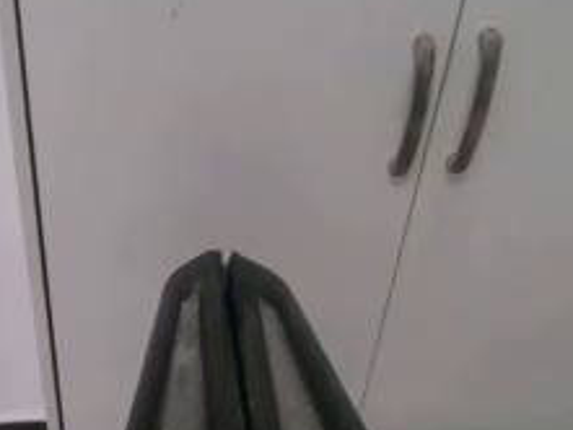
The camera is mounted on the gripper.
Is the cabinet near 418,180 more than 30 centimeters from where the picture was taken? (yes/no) yes
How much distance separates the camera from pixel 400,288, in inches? 23.9 inches
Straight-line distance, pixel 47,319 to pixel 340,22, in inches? 10.2 inches
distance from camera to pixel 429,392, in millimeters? 685 millimeters
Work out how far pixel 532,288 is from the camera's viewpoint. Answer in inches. 24.9 inches
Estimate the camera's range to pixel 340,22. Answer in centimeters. 47.7 centimeters
